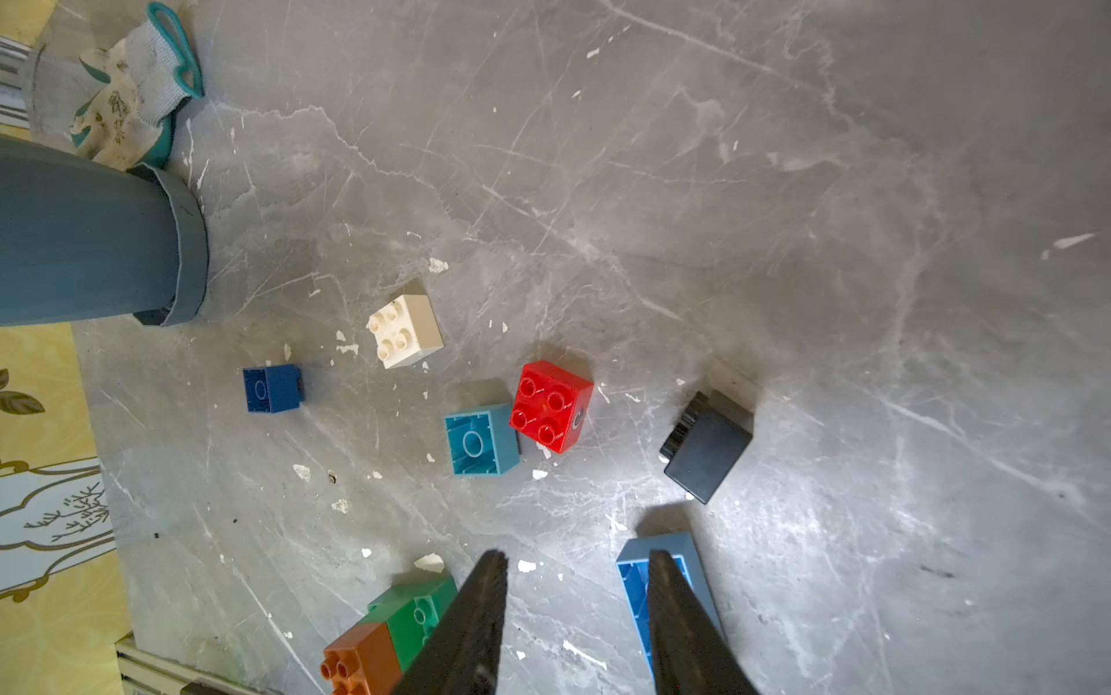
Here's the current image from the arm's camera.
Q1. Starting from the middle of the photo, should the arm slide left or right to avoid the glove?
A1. Right

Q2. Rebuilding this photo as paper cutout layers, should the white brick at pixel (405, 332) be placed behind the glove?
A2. No

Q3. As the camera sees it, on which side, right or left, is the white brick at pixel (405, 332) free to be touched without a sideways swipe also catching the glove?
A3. Right

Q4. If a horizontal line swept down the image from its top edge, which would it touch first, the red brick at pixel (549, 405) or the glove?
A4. The glove

